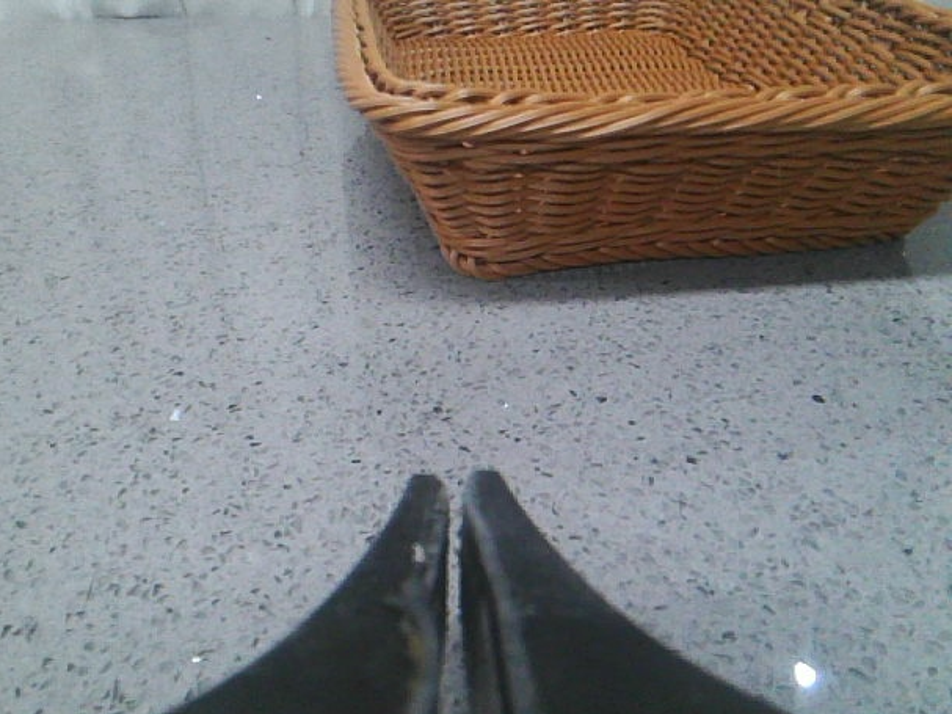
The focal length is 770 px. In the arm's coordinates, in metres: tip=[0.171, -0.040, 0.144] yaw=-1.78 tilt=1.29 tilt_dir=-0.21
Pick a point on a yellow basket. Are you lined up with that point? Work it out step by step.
Yellow basket: pixel (560, 132)
Going straight down, the gripper lands at: (437, 707)
Offset right in the picture ≈ 0.028 m
Offset up in the picture ≈ 0.124 m
Picture right, in the arm's axes = (cos(yaw), sin(yaw)) = (cos(-1.78), sin(-1.78)) = (-0.208, -0.978)
Picture up, in the arm's axes = (-sin(yaw), cos(yaw)) = (0.978, -0.208)
Move = offset right × picture right + offset up × picture up = 0.028 × (-0.208, -0.978) + 0.124 × (0.978, -0.208) = (0.115, -0.053) m
Target = tip + move = (0.171, -0.040) + (0.115, -0.053) = (0.286, -0.093) m
Length of the move = √(0.115² + (-0.053)²) = 0.127 m
Lined up (within 0.02 m)? 0.127 ≥ 0.02, so no
